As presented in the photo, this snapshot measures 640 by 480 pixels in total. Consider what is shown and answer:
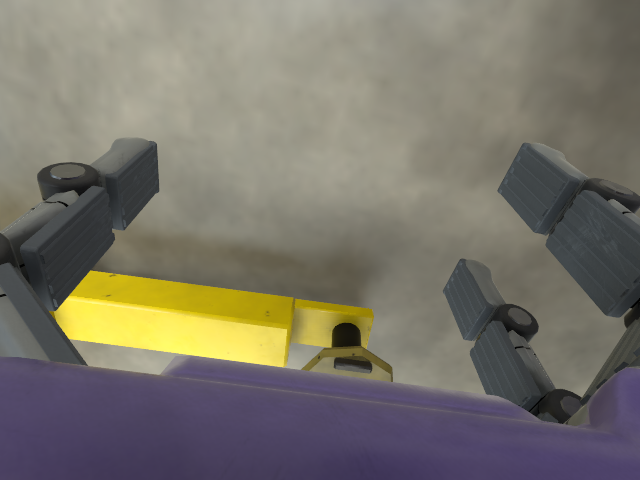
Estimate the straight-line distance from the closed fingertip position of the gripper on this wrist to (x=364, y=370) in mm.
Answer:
382

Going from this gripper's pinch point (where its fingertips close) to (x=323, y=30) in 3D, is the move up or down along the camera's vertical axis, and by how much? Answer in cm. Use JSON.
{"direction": "up", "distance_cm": 25.6}

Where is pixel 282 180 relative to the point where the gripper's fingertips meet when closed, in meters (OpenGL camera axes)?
(-0.061, 0.076, -0.429)

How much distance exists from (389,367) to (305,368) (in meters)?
0.115

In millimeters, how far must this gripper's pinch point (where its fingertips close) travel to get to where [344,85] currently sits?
413

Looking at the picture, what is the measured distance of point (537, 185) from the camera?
0.120 m

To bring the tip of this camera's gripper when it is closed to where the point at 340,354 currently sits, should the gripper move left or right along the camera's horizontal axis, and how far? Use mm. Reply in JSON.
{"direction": "right", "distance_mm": 25}

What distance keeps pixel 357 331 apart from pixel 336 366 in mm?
126

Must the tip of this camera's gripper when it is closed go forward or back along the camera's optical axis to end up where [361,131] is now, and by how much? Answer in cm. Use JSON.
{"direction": "forward", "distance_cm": 38.8}

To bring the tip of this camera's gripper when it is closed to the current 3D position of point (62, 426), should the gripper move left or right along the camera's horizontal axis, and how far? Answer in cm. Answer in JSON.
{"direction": "left", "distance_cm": 2.0}

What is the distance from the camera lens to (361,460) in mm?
28

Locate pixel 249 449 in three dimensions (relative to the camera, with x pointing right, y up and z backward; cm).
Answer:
(-0.5, -1.6, -2.7)

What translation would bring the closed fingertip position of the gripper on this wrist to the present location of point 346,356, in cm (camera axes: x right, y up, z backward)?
(3.3, -17.0, -33.7)

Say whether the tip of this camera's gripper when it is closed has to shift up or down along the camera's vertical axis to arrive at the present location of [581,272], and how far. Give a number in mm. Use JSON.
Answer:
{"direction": "down", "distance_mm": 26}

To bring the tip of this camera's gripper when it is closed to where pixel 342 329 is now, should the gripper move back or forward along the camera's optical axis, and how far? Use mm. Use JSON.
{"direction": "forward", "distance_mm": 442}

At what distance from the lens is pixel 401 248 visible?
617mm

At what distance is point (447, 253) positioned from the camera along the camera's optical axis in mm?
617

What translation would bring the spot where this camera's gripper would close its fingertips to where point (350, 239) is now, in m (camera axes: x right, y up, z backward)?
(0.049, -0.016, -0.469)

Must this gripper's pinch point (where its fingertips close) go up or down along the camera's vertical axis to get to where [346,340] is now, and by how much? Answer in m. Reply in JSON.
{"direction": "down", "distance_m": 0.171}

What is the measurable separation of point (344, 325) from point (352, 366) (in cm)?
12.3
